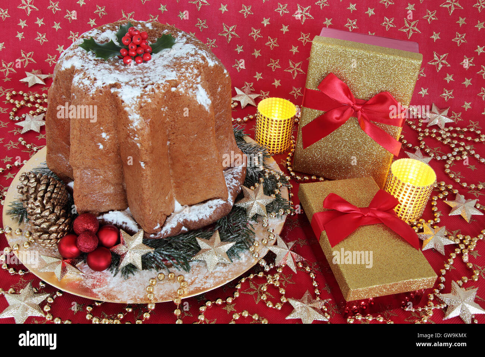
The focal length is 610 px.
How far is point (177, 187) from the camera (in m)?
0.645
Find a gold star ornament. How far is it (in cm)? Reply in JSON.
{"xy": [308, 309], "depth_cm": 61.4}
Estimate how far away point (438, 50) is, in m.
0.867
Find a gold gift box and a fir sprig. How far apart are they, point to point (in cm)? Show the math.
Gold gift box: pixel (363, 85), depth ≈ 68.4 cm
Fir sprig: pixel (224, 224), depth ≈ 65.4 cm
Difference across the image ≈ 21.6 cm
Depth difference = 68.4 − 65.4 = 3.0 cm
Distance = √(difference across the image² + depth difference²) = √(21.6² + 3.0²) = 21.8 cm
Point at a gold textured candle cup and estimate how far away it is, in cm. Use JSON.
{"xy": [410, 187], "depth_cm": 67.6}
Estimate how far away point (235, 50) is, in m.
0.913
